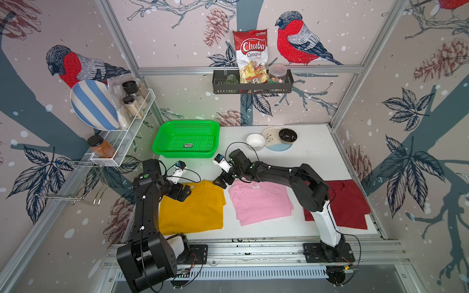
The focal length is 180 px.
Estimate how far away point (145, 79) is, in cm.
98.8
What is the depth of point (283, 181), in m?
0.601
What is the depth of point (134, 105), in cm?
77.0
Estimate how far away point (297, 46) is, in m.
0.896
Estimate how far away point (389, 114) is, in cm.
80.3
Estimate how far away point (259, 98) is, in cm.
114.6
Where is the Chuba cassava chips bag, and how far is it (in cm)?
(251, 46), 80.2 cm
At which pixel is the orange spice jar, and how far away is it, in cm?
(102, 149), 62.4 cm
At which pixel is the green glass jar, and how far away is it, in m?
(230, 78), 0.915 m
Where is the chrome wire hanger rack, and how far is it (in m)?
(73, 182), 0.566 m
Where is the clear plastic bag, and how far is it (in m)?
(115, 83), 0.718 m
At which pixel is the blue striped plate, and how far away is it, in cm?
(92, 100), 68.0 cm
